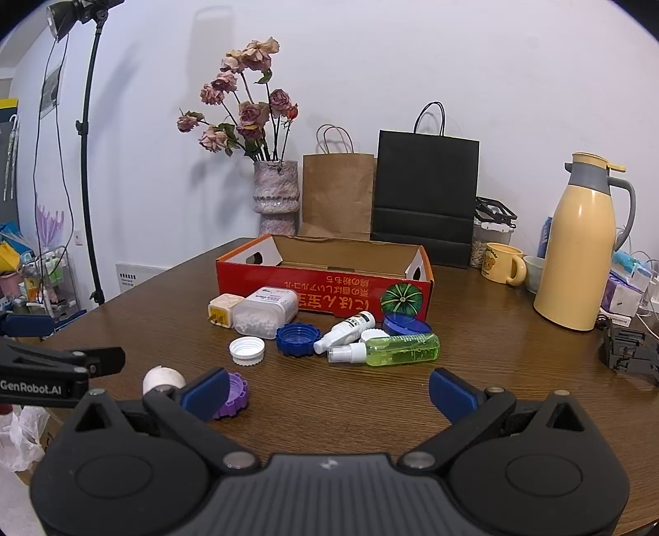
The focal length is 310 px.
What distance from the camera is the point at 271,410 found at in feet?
0.90

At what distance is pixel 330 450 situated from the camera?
233 millimetres

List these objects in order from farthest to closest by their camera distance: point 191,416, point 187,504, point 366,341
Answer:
point 366,341, point 191,416, point 187,504

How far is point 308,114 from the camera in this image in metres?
0.80

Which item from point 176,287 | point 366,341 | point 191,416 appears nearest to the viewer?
point 191,416

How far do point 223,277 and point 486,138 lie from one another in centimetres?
77.1

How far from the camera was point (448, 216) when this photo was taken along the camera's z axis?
2.306 ft

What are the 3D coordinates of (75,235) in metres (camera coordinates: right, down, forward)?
(-1.465, -0.358, 1.268)

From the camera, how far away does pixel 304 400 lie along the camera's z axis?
0.29m

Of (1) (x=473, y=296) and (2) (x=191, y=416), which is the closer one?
(2) (x=191, y=416)

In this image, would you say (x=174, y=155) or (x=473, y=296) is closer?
(x=473, y=296)

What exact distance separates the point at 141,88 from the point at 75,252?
3.373 feet

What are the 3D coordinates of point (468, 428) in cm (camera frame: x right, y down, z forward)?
(3.5, 3.3, 6.7)

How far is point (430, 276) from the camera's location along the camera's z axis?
1.404 feet

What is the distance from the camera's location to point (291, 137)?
0.84 meters

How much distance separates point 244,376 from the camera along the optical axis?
0.32m

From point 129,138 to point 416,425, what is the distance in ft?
4.68

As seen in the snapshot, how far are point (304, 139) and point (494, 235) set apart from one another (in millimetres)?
604

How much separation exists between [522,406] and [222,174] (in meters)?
1.07

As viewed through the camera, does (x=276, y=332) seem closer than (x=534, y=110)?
Yes

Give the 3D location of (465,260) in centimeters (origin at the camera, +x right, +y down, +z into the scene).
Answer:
(34.5, -9.5, 72.8)

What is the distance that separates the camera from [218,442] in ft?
0.20

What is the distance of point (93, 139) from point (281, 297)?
1482mm
